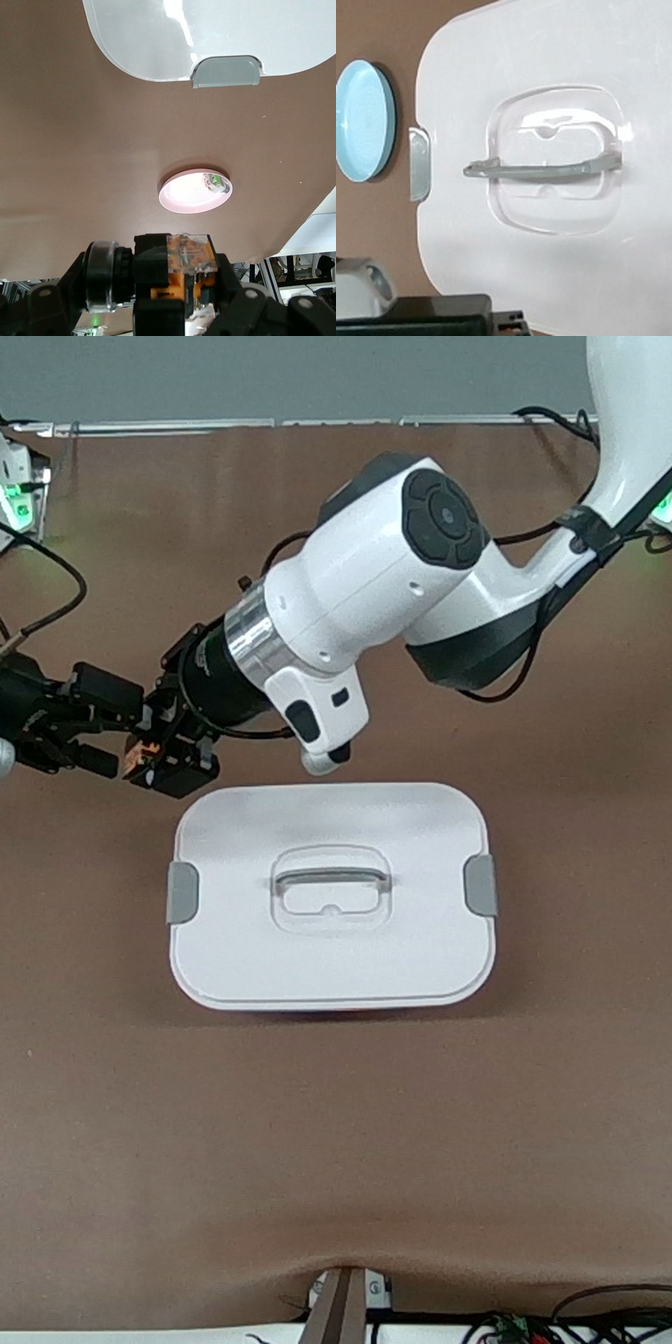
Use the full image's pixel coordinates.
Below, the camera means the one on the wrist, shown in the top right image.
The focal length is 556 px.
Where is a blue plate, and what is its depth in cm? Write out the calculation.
Location: (365, 116)
Edge pixels: (364, 60), (364, 180)
Apparent size = 180 - 60 = 120 px
Physical size ≈ 17.9 cm
Depth = focal length × physical size / apparent size = 556 × 17.9 / 120 = 82.9 cm
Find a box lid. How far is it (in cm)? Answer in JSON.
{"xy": [664, 82], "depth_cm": 30.6}
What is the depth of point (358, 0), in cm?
86.5
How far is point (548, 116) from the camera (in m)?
0.373
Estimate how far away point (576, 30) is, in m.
0.349
